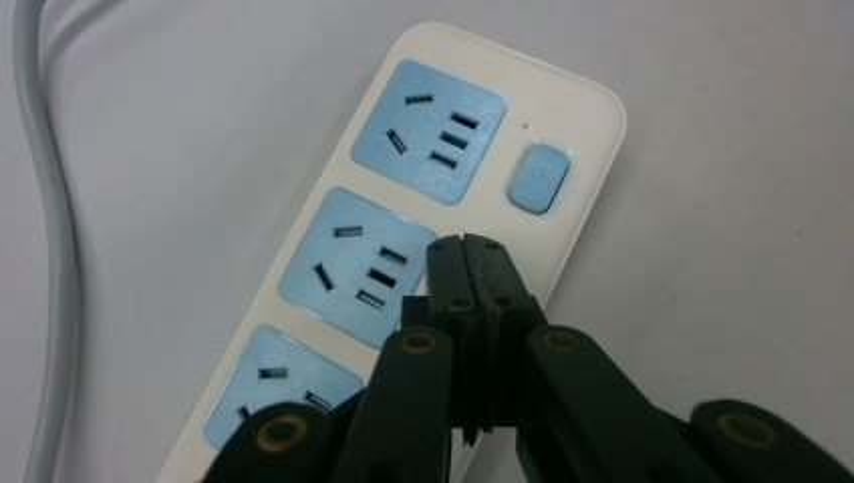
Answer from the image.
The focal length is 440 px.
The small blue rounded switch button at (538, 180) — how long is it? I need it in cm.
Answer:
My estimate is 1.8 centimetres.
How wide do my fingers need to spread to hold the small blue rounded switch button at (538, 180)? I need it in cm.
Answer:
Roughly 1.2 centimetres.
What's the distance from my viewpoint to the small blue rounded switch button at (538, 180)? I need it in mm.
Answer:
Estimated at 116 millimetres.
